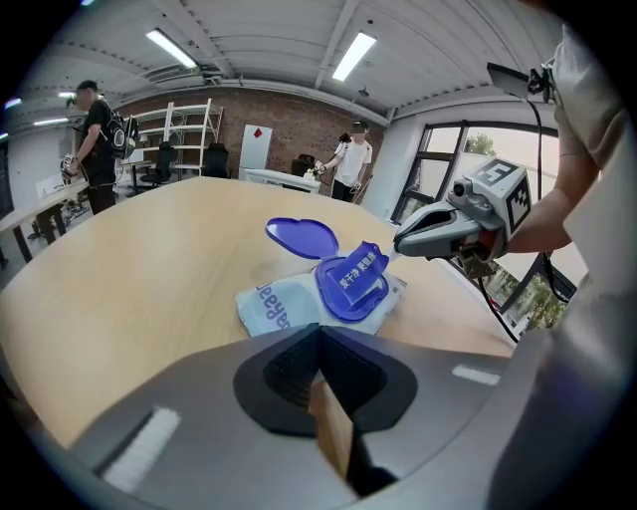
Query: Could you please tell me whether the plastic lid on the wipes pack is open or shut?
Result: Open, flipped back
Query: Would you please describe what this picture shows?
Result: A gripper's wide-angle view shows a pack of wipes on a light wooden table, with another hand-held gripper reaching in from the right and people standing in a workspace behind.
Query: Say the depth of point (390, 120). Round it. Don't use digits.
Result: One hundred two inches
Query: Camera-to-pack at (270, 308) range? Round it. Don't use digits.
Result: Five inches
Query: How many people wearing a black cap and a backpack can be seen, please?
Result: There is one person wearing a black cap and a backpack.
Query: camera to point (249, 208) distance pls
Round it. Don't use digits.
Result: Sixteen inches
